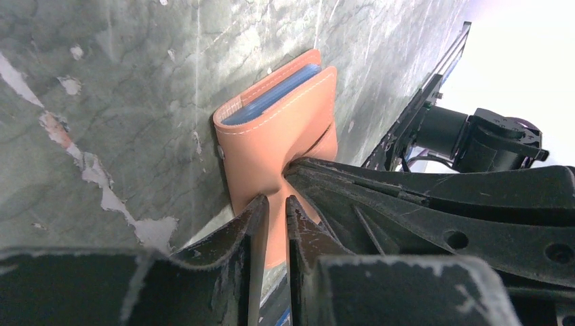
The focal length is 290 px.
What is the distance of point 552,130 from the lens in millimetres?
592

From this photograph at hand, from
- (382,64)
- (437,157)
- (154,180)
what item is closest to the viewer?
(154,180)

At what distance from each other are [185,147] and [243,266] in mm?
55

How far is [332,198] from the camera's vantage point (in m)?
0.146

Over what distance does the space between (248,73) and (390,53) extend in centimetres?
18.5

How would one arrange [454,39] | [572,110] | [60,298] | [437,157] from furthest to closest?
[572,110] > [454,39] > [437,157] > [60,298]

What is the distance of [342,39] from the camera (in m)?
0.182

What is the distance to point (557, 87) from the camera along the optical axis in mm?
544

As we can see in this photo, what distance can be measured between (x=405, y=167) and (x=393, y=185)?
0.306 metres

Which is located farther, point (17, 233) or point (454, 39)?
point (454, 39)

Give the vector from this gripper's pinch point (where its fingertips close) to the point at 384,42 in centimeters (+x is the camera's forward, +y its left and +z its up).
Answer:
(9.0, -8.6, 11.8)

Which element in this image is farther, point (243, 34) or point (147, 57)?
point (243, 34)

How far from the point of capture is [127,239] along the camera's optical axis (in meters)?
0.107

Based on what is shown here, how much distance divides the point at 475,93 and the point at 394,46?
1.642 ft

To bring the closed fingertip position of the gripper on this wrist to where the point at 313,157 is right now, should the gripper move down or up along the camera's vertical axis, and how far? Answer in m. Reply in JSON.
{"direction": "up", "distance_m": 0.022}

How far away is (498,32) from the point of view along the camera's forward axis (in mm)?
548

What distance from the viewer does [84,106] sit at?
0.080m

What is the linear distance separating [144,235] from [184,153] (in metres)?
0.035

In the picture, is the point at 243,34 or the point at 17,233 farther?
the point at 243,34

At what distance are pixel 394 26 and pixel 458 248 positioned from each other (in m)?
0.196

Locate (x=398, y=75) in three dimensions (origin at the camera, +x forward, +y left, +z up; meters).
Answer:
(0.303, -0.116, 0.093)

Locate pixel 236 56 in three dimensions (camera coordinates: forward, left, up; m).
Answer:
(0.118, 0.020, 0.044)

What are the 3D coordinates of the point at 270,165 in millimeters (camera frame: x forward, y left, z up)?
(137, 8, 0)

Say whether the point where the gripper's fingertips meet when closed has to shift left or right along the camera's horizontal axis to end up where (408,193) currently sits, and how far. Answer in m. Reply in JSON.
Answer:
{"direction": "right", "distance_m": 0.064}

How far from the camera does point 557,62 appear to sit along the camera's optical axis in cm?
52.2

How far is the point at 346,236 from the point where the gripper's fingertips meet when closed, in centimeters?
4.3

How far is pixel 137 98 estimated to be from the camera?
0.091 m
